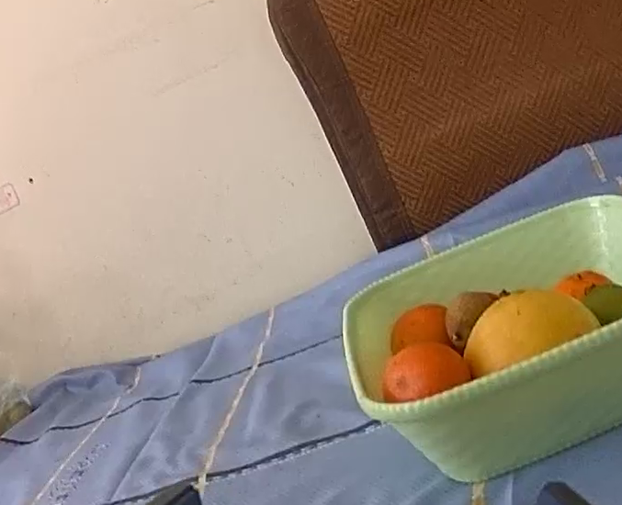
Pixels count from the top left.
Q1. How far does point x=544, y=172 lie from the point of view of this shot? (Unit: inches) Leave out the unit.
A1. 20.9

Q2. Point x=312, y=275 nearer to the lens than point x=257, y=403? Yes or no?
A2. No

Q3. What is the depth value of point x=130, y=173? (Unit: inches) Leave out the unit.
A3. 23.9

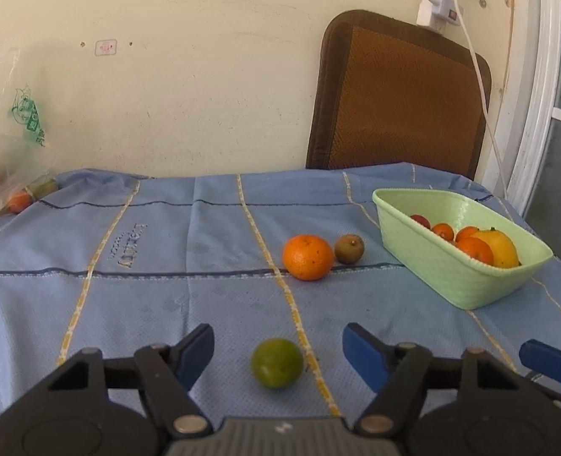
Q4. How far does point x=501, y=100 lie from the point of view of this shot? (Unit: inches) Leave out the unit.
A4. 20.6

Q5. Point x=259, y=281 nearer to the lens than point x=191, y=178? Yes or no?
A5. Yes

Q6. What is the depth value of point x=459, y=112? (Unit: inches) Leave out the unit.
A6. 19.7

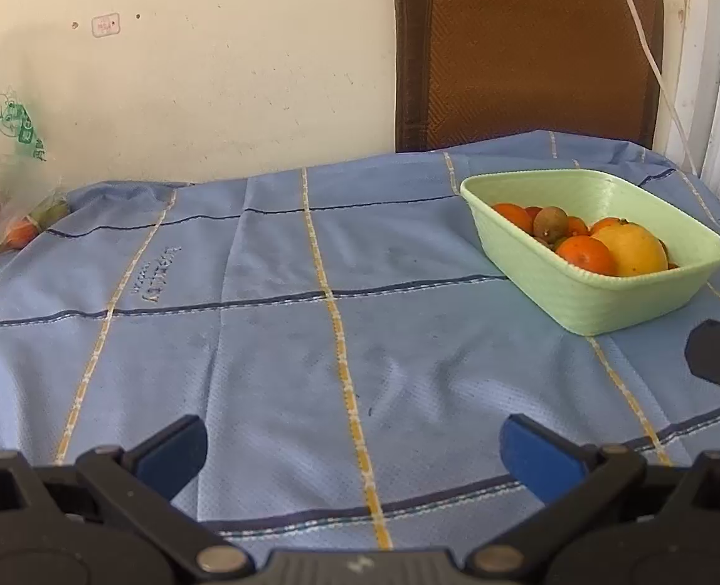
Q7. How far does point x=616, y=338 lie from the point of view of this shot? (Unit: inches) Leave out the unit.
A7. 10.4

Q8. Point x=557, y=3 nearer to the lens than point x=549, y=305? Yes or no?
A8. No

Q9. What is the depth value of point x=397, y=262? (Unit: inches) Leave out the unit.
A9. 13.6

